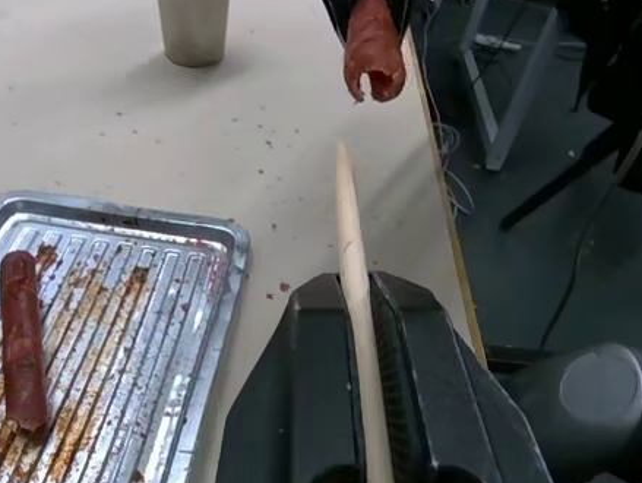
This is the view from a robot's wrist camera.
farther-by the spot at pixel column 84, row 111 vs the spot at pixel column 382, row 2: 17.6 centimeters
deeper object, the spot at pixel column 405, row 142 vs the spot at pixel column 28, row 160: the spot at pixel column 405, row 142
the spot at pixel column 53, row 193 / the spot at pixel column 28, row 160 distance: 4.2 centimeters
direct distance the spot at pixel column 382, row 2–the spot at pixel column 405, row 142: 21.1 centimeters
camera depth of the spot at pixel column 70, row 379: 23.2 centimeters
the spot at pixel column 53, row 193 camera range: 30.6 centimeters
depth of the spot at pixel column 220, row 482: 6.0 centimeters
